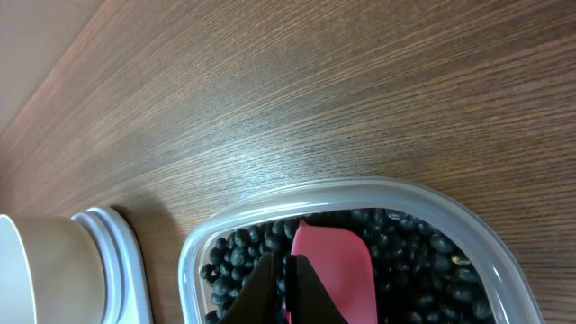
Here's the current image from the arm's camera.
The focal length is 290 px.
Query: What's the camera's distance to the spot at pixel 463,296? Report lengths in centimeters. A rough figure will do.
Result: It's roughly 12 cm from the lens.
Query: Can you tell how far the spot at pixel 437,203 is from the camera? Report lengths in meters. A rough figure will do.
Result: It's roughly 0.09 m from the lens.
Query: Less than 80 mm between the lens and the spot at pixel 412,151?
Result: no
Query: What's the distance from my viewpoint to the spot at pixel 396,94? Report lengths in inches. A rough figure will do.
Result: Roughly 7 in from the viewpoint.
